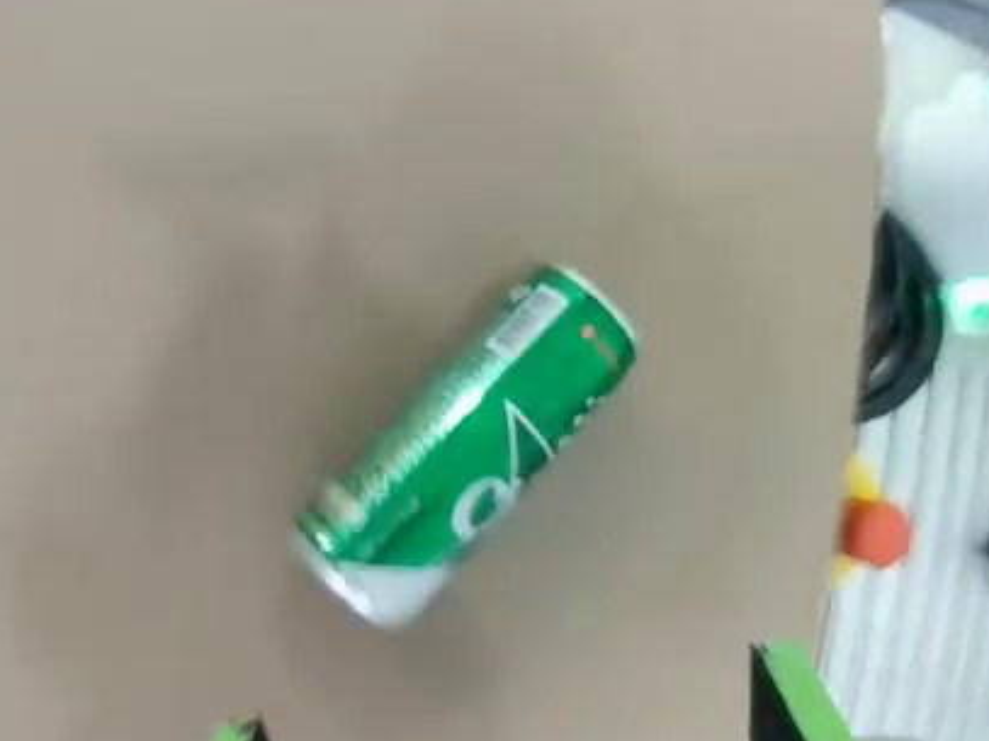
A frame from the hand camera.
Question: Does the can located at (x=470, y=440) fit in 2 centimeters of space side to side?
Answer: No.

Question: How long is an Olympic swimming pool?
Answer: 50 metres

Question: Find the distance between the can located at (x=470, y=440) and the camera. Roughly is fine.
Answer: Around 29 centimeters.

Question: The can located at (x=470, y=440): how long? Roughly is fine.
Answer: Around 13 centimeters.

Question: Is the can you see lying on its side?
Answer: Yes, the can is lying on its side.

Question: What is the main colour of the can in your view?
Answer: The can is mostly green.

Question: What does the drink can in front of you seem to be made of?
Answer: Thin metal

